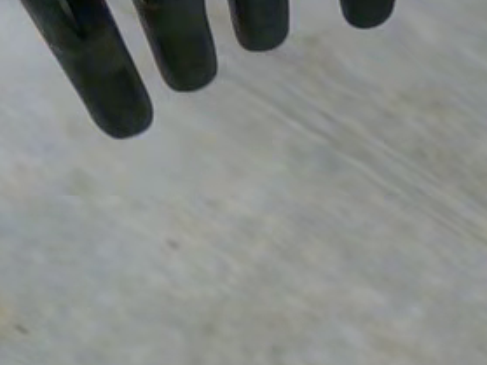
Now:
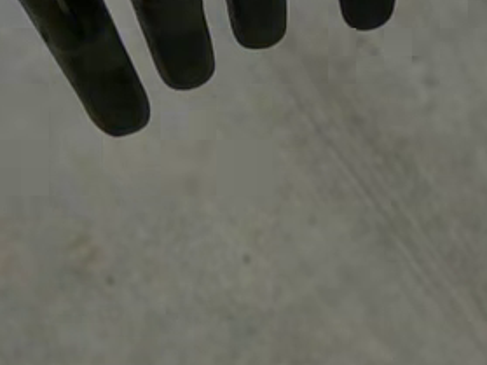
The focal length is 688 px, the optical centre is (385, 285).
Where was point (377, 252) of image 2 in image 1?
[326, 179]
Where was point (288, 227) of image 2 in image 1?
[209, 190]
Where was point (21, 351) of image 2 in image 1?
out of view
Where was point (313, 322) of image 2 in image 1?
[278, 291]
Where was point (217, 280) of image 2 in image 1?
[145, 283]
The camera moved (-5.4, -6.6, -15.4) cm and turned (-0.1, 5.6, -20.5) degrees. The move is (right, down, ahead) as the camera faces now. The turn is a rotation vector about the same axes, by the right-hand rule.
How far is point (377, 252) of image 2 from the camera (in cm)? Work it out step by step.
Same point in image 1: (326, 179)
Lens distortion: small
With the camera's turn undone = (326, 179) rotated by (0.1, -5.6, 20.5) degrees = (301, 151)
Parallax in y = 151 - 252 = -101 px
Pixels from centre = 151 - 285 = -134 px
Depth = (focal length * move down - pixels from centre * move ahead) / parallax = (688 * (-6.6) - (-134) * (-15.4)) / (-101) = (-4540.8 - 2063.6) / (-101) = -6604.4 / (-101) = 65.4 cm
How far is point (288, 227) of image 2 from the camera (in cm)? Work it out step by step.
Same point in image 1: (209, 190)
Lens distortion: small
With the camera's turn undone = (209, 190) rotated by (0.1, -5.6, 20.5) degrees = (183, 117)
Parallax in y = 117 - 227 = -110 px
Pixels from centre = 117 - 285 = -168 px
Depth = (focal length * move down - pixels from centre * move ahead) / parallax = (688 * (-6.6) - (-168) * (-15.4)) / (-110) = (-4540.8 - 2587.2) / (-110) = -7128 / (-110) = 64.8 cm
